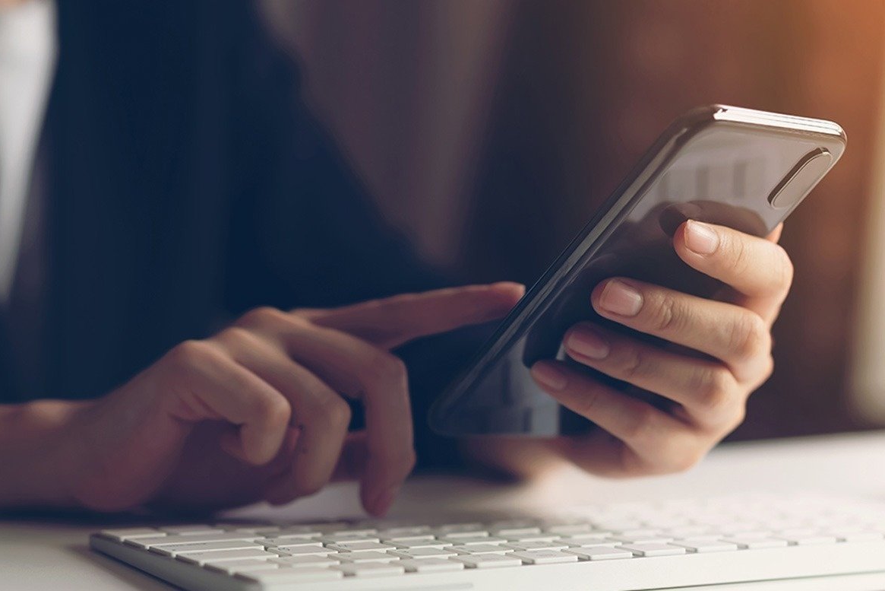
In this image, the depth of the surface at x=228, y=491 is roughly 0.474 meters.
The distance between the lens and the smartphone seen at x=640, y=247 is 0.395 meters.
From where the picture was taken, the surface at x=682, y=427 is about 0.463 meters away.
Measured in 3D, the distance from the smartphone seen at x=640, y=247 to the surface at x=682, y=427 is 0.096 meters.
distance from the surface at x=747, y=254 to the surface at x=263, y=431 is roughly 0.161 meters
